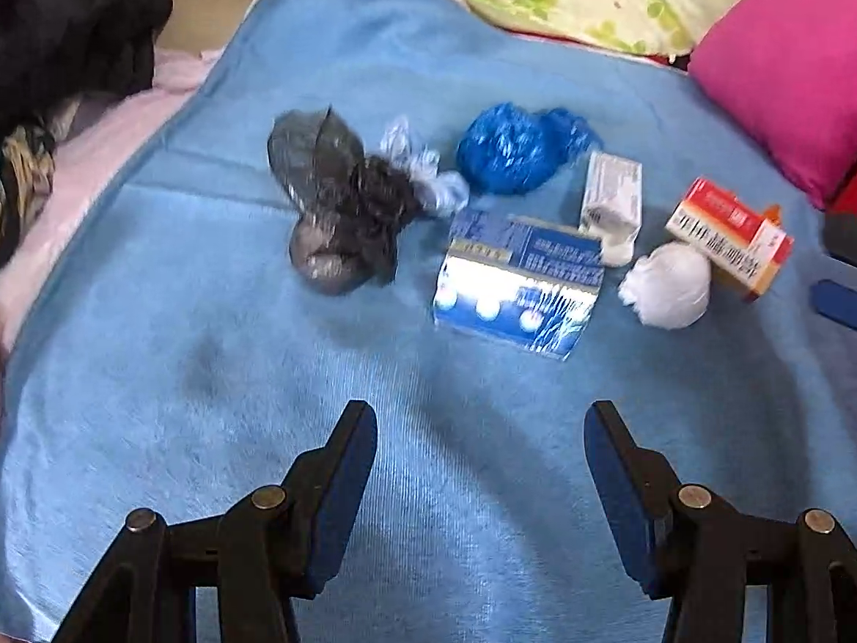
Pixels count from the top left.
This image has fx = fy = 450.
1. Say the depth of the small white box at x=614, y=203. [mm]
299 mm
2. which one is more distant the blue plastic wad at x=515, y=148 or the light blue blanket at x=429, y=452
the blue plastic wad
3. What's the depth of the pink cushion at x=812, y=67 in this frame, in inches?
15.3 in
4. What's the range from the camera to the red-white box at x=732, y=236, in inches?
10.2 in
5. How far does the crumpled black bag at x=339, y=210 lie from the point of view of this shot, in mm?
214 mm
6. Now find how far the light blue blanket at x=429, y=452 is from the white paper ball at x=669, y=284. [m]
0.158 m
